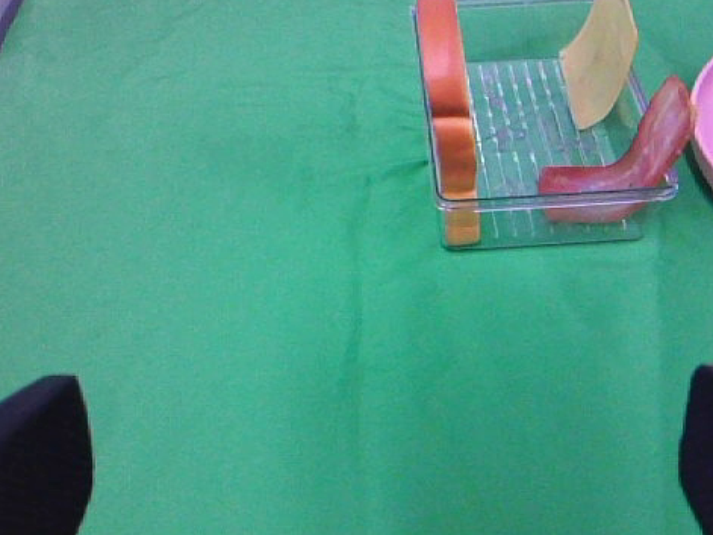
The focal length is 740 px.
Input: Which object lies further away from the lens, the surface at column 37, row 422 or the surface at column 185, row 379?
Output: surface at column 185, row 379
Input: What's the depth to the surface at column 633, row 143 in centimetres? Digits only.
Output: 43.5
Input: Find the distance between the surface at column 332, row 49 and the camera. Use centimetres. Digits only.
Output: 56.3
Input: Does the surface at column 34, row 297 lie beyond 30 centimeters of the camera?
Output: yes
